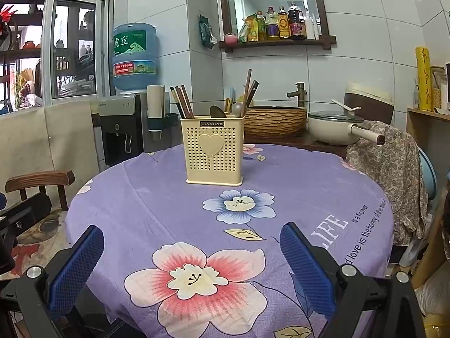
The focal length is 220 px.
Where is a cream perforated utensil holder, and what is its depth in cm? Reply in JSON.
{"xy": [213, 141], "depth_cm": 48.3}
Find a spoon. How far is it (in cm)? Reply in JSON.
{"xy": [215, 112], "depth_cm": 50.5}
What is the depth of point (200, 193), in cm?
47.5
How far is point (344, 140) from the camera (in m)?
0.768
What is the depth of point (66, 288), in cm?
6.9
